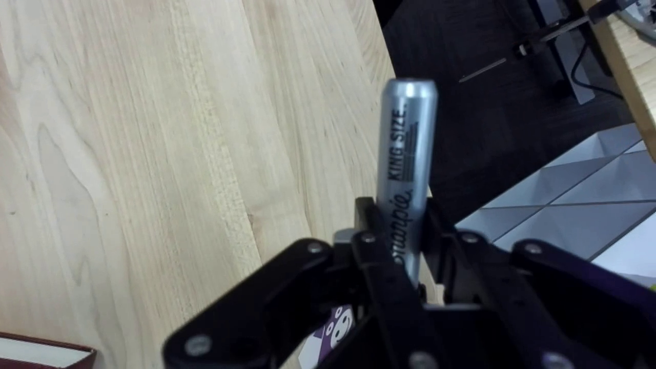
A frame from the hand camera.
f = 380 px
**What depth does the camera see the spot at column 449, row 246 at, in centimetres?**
around 13 cm

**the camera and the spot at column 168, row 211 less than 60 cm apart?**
yep

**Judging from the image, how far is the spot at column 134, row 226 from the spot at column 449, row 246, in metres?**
around 0.22 m

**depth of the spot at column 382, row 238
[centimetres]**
around 13 cm

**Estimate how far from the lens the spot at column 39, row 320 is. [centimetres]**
around 25 cm

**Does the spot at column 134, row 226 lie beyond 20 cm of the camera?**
yep

